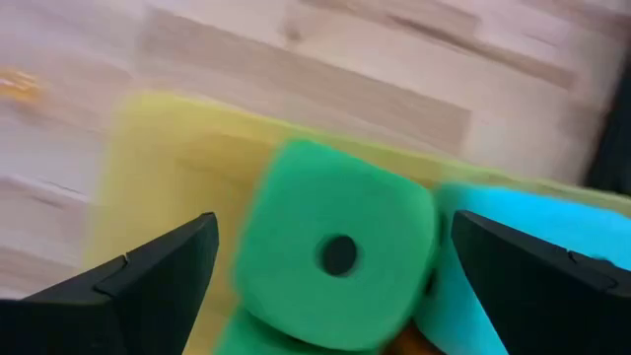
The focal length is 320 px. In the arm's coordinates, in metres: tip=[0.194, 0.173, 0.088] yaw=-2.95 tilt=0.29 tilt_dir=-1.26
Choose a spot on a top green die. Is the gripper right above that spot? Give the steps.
Top green die: at (335, 248)
Where the gripper would land: (342, 217)
Error right in the picture ≈ -0.002 m
Error up in the picture ≈ -0.013 m
Picture right, in the arm's axes = (cos(yaw), sin(yaw)) = (cos(-2.95), sin(-2.95)) = (-0.982, -0.190)
Picture up, in the arm's axes = (-sin(yaw), cos(yaw)) = (0.190, -0.982)
Move = error right × picture right + error up × picture up = -0.002 × (-0.982, -0.190) + (-0.013) × (0.190, -0.982) = (-0.001, 0.013) m
Target = tip + move = (0.194, 0.173) + (-0.001, 0.013) = (0.193, 0.186) m
Length of the move = √((-0.001)² + 0.013²) = 0.013 m
Lined up (within 0.02 m)? 0.013 < 0.02, so yes
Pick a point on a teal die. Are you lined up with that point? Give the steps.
Teal die: at (538, 215)
Where the gripper would land: (342, 217)
Error right in the picture ≈ 0.083 m
Error up in the picture ≈ 0.000 m
Picture right, in the arm's axes = (cos(yaw), sin(yaw)) = (cos(-2.95), sin(-2.95)) = (-0.982, -0.190)
Picture up, in the arm's axes = (-sin(yaw), cos(yaw)) = (0.190, -0.982)
Move = error right × picture right + error up × picture up = 0.083 × (-0.982, -0.190) + 0.000 × (0.190, -0.982) = (-0.082, -0.016) m
Target = tip + move = (0.194, 0.173) + (-0.082, -0.016) = (0.112, 0.157) m
Length of the move = √((-0.082)² + (-0.016)²) = 0.084 m
Lined up (within 0.02 m)? 0.084 ≥ 0.02, so no
